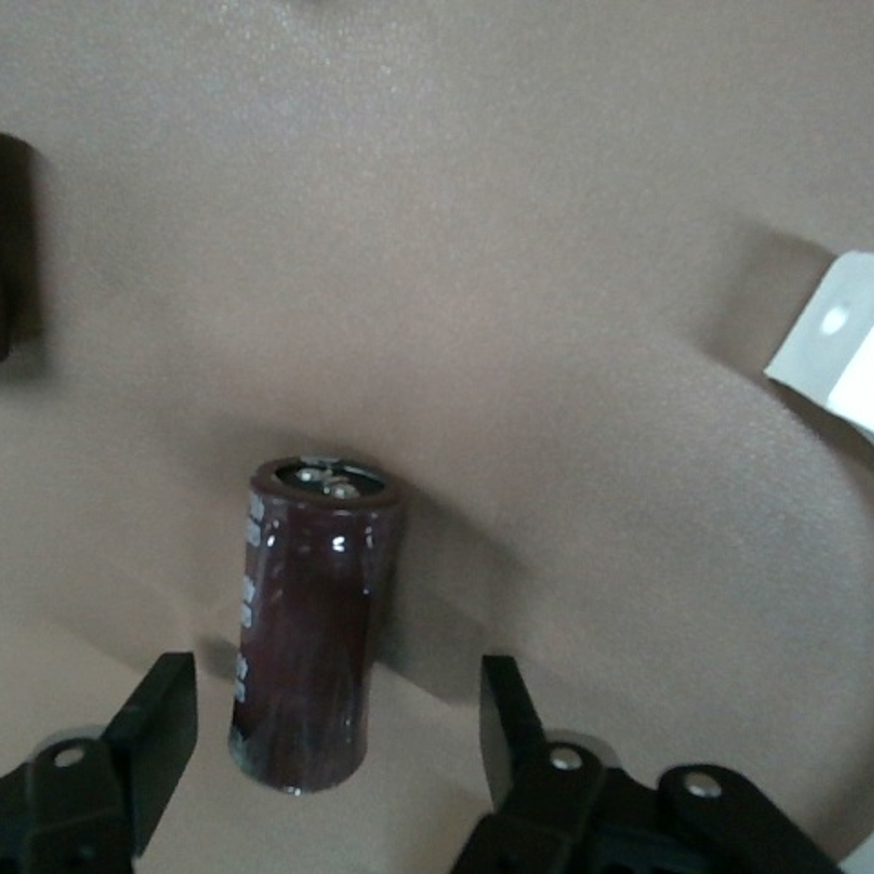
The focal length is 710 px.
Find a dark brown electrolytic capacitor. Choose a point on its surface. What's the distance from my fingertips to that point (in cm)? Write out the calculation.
Where the fingertips would meet: pixel (336, 711), depth ≈ 16.4 cm
Dark brown electrolytic capacitor: pixel (319, 619), depth ≈ 12.7 cm
Ahead = object depth - fingertip depth = 12.7 - 16.4 = -3.7 cm
Right of the fingertips ≈ -0.1 cm
Down from the fingertips ≈ -3.1 cm
Distance = √(ahead² + right² + down²) = √((-3.7)² + (-0.1)² + (-3.1)²) = 4.8 cm
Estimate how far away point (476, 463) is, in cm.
14.8
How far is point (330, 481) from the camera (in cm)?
13.7
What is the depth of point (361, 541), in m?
0.125
